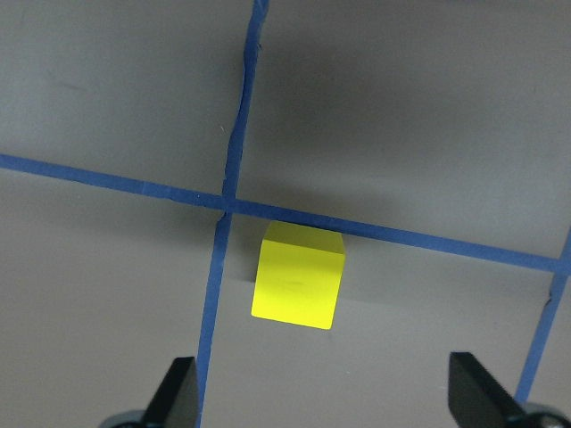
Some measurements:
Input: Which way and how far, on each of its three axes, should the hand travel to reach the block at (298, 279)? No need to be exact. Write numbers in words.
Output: Left: one centimetre, up: one centimetre, forward: eight centimetres
